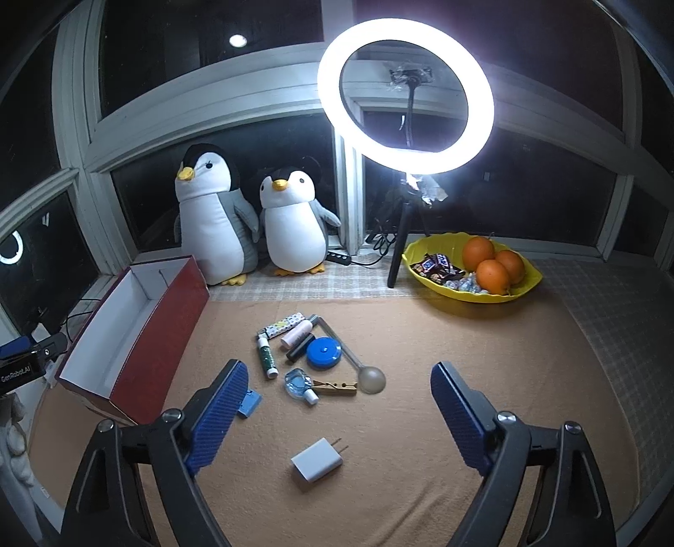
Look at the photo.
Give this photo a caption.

Robot grippers face a cloth-covered surface by dark windows, with a bright ring light above.

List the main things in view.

There are two penguin toys, a ring light, a yellow bowl of oranges and sweets, an open red and white box, a white charger, a clothespin, a spoon-like utensil and several small items.

What's the depth of pixel column 423, row 454 in this frame?

9.7 inches

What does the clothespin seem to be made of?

Wood

